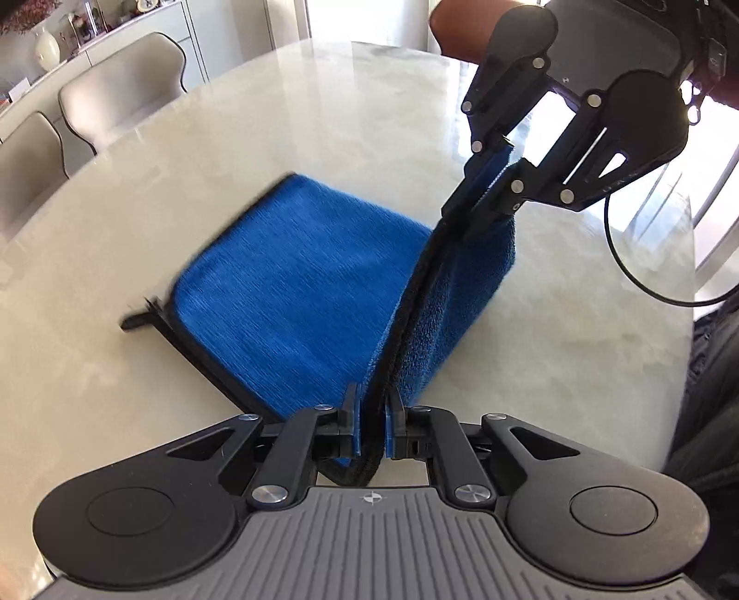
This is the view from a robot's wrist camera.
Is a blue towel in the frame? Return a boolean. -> True
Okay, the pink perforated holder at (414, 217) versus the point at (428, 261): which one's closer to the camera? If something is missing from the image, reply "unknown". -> unknown
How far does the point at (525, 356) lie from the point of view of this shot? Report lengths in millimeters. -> 215
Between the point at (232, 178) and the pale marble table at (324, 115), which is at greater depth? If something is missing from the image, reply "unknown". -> pale marble table at (324, 115)
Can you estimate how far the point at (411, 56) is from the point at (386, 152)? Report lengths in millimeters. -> 365
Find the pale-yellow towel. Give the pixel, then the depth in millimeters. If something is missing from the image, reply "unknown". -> unknown
